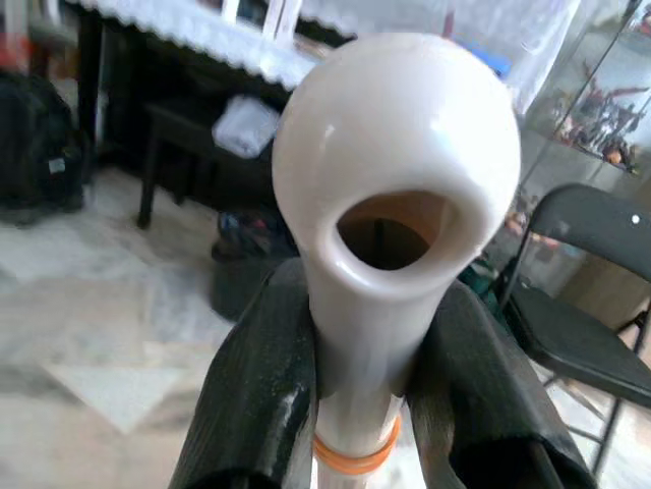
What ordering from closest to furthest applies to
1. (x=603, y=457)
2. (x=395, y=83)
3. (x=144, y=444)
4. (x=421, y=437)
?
(x=395, y=83)
(x=421, y=437)
(x=144, y=444)
(x=603, y=457)

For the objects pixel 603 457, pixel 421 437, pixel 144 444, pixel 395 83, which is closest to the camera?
pixel 395 83

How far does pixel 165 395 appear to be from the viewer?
0.915 meters

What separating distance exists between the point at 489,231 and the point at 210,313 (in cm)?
117.7

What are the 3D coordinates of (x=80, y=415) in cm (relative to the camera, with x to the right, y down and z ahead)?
(-51.3, 35.0, 83.1)

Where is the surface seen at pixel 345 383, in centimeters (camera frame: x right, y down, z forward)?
(0.2, 2.5, 7.5)

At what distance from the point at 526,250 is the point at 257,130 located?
2.648ft

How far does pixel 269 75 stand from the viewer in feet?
3.757

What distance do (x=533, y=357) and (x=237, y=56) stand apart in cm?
108.1

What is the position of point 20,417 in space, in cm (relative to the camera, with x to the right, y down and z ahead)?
(-61.2, 34.1, 80.0)

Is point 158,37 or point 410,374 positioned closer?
point 410,374

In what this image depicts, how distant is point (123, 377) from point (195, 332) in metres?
0.210

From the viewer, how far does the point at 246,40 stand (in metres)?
1.119

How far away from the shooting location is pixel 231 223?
3.631ft

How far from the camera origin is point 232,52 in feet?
3.722

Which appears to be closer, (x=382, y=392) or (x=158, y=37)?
(x=382, y=392)

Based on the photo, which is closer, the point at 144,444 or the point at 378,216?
the point at 378,216

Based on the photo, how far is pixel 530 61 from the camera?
1242 millimetres

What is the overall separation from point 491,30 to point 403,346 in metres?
1.416

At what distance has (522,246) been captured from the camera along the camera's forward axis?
1.106m

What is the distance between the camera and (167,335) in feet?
3.398

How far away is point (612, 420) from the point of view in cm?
109.3

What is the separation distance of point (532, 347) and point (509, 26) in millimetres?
928
